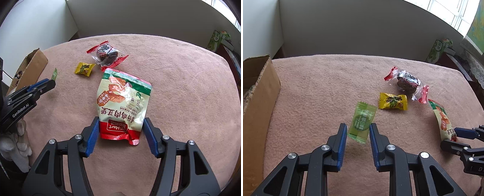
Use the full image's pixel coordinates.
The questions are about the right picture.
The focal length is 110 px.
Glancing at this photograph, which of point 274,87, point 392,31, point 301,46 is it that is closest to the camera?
point 274,87

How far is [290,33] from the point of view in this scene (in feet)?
1.555

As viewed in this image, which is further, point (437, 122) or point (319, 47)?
point (319, 47)

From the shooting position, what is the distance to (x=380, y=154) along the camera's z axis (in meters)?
0.073

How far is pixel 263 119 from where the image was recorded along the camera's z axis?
0.099 metres

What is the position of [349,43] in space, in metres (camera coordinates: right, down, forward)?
(-0.084, -0.341, 0.633)

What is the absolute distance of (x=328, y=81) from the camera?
0.186 meters

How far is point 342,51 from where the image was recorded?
0.671 metres

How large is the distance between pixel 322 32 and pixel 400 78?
57.3 cm

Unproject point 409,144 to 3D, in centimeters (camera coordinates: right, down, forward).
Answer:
(6.7, 6.7, 14.1)

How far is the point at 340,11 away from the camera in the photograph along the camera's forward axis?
1.503 feet

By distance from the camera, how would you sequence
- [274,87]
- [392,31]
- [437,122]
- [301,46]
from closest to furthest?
[274,87] < [437,122] < [301,46] < [392,31]

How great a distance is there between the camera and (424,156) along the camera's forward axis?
6.6 cm

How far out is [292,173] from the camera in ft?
0.152

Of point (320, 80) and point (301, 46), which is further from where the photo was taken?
point (301, 46)

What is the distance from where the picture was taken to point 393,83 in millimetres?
204

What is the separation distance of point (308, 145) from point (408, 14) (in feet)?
2.619

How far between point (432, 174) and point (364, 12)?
68.9 cm

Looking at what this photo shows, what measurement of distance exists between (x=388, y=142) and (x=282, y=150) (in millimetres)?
127

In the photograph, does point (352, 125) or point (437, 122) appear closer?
point (352, 125)

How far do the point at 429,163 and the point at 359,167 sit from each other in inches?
3.27

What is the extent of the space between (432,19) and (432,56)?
32.6 cm

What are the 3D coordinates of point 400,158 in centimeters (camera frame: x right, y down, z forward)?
(2.6, 4.2, 6.6)
